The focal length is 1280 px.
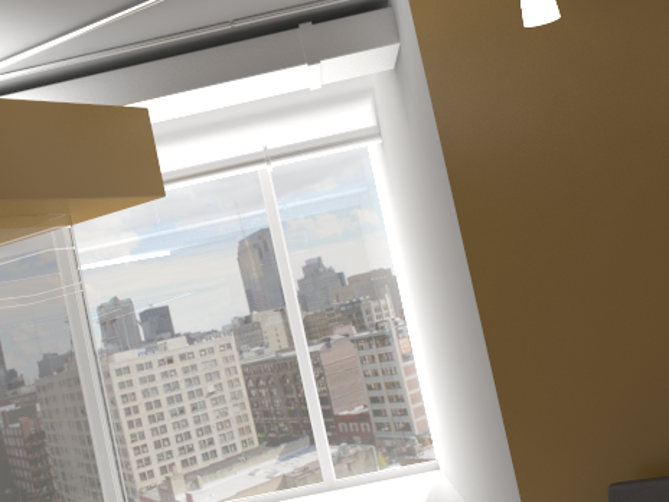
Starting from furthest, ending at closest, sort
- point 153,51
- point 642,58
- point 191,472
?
1. point 191,472
2. point 153,51
3. point 642,58

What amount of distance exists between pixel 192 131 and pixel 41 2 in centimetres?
599

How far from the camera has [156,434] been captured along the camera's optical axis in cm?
1674

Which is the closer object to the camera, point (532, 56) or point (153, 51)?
point (532, 56)

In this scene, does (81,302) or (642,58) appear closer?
(642,58)

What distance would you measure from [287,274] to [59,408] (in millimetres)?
8091

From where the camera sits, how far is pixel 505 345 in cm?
871

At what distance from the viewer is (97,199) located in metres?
9.04

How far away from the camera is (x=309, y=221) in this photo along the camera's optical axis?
16.9 metres

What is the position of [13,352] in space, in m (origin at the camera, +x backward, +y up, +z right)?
(-8.62, -0.70, -2.20)

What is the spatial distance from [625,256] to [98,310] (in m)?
9.91

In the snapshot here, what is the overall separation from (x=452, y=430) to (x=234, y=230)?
4.89 meters

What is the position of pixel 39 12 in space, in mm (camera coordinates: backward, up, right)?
(-8393, 1595, -1964)

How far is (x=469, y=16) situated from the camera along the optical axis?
871cm

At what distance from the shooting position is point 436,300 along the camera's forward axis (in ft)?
38.9

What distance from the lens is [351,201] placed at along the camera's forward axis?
1694 cm

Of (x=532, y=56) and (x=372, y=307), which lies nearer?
(x=532, y=56)

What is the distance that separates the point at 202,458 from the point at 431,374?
12.7 feet

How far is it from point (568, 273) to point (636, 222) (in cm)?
54

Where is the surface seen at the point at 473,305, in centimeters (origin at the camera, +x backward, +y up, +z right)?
(-898, -37, 95)

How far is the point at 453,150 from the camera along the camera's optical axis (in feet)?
28.9

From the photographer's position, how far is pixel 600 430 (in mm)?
8426

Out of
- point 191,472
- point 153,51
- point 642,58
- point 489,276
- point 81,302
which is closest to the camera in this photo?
point 642,58
